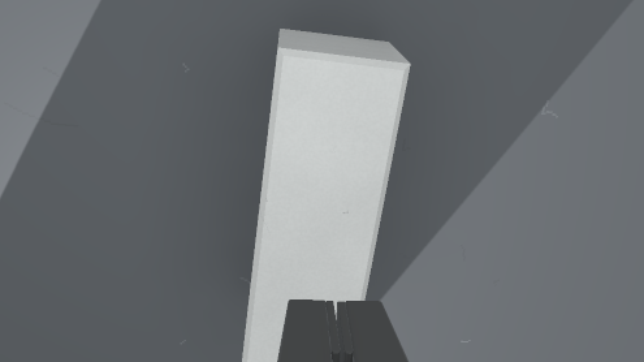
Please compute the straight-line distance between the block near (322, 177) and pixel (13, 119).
roughly 9.6 cm

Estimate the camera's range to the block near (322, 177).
roughly 15.1 cm

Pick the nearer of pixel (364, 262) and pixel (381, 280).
pixel (364, 262)

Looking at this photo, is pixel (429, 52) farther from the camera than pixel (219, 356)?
no

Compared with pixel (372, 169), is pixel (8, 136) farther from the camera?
yes

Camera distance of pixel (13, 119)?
roughly 17.8 cm

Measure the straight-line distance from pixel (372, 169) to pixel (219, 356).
roughly 9.9 cm

